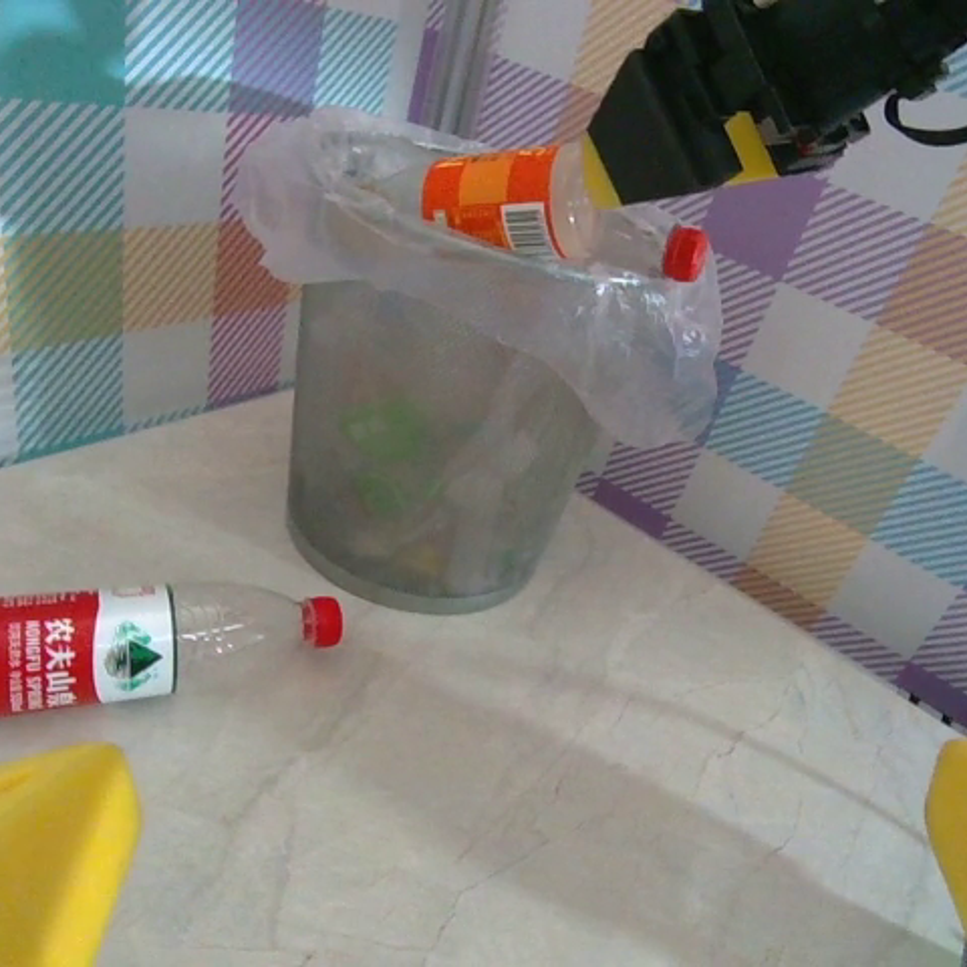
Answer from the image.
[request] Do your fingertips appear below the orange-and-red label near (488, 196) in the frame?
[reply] yes
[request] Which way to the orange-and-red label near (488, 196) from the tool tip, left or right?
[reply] left
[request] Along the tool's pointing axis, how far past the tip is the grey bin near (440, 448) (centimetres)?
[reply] 39.8 centimetres
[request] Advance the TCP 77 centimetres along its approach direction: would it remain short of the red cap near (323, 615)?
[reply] no
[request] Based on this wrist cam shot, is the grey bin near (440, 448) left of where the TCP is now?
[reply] yes
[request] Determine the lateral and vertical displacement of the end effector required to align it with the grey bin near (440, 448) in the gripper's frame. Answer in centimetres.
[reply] left: 5.4 centimetres / down: 12.8 centimetres
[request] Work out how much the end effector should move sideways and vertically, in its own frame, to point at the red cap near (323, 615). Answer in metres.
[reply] left: 0.126 metres / down: 0.218 metres
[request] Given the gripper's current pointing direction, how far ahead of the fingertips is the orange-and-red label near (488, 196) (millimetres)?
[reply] 367 millimetres
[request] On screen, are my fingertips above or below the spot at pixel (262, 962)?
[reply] above
